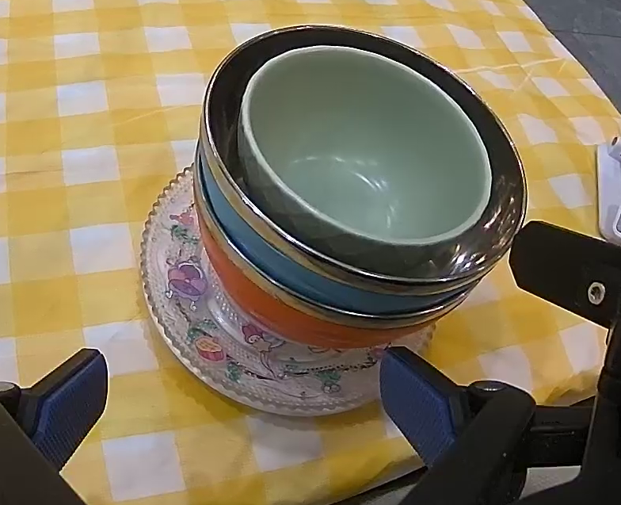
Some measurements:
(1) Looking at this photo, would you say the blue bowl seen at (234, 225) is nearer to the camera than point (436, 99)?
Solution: yes
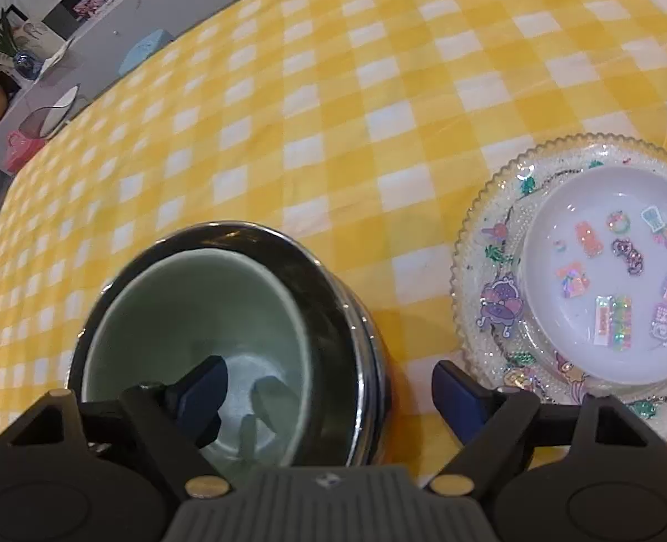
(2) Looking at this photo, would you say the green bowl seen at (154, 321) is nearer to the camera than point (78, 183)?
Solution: yes
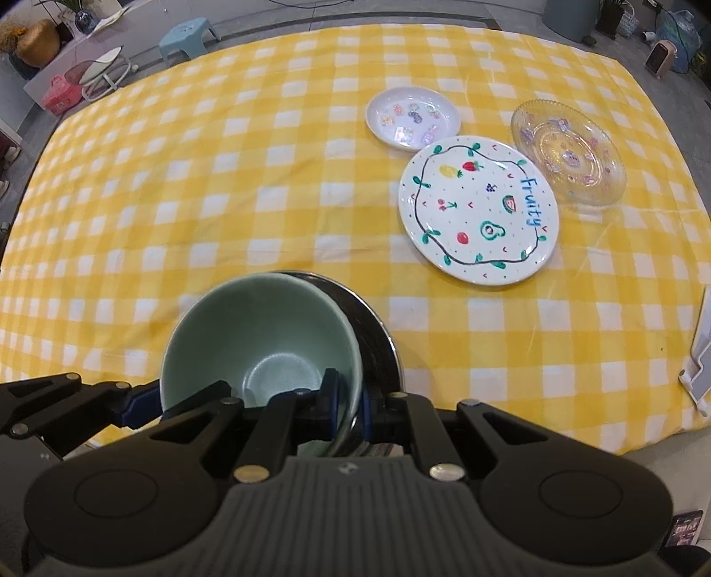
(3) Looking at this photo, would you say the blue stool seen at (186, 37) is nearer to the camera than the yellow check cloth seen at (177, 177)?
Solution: no
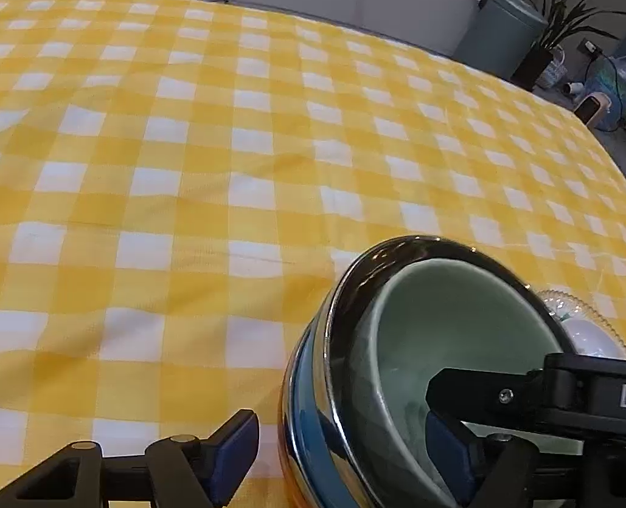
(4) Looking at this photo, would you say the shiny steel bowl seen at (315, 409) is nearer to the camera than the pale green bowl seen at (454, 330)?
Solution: yes
